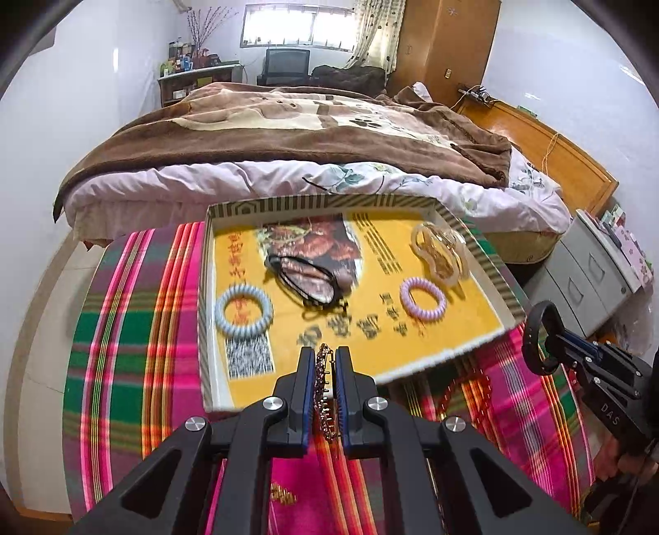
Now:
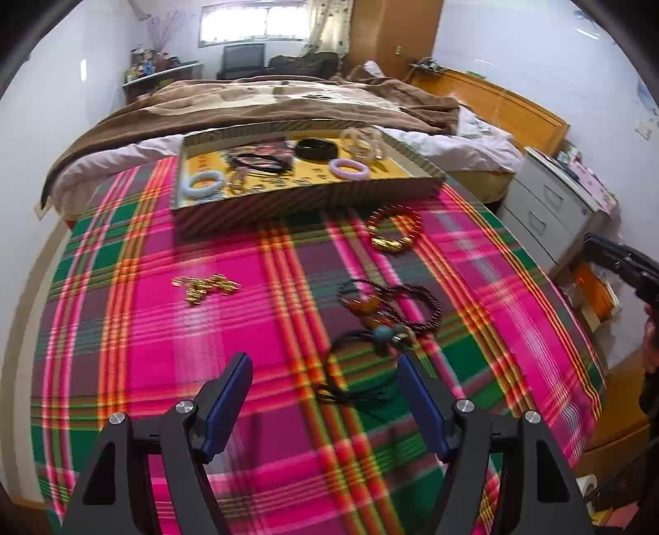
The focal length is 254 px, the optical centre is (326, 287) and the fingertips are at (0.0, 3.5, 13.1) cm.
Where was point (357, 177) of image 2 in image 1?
[434, 321]
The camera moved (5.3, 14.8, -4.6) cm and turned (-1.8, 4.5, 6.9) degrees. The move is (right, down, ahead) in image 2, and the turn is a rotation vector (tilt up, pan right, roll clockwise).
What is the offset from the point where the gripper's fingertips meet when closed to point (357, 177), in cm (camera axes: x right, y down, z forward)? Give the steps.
Same point in image 1: (434, 321)
Lens distortion: too large to triangulate
Depth by eye ≈ 29.4 cm
Right of the camera ≈ 3.8 cm
Down from the camera ≈ -13.7 cm
From the fingertips = (right, down, depth) - fingertips = (3.8, -13.7, 29.4) - (0.0, 3.5, 13.1) = (3.8, -17.2, 16.3) cm
Between the fingers? no
